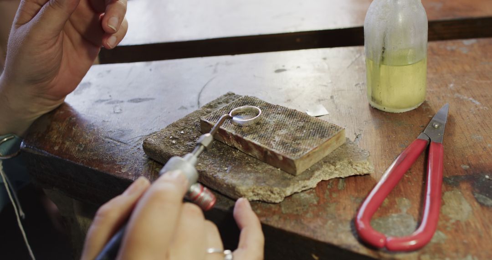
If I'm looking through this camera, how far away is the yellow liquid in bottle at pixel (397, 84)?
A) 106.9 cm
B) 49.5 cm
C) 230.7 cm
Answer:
B)
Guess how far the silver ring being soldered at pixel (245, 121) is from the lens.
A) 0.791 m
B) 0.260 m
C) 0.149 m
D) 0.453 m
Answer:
D)
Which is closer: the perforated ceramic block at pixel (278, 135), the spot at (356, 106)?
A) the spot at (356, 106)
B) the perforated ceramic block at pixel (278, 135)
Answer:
B)
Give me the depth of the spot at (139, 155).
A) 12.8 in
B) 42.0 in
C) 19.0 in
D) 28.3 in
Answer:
C)
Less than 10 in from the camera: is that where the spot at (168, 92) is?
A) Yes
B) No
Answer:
B)
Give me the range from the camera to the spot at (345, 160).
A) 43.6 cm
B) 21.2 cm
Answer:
A)
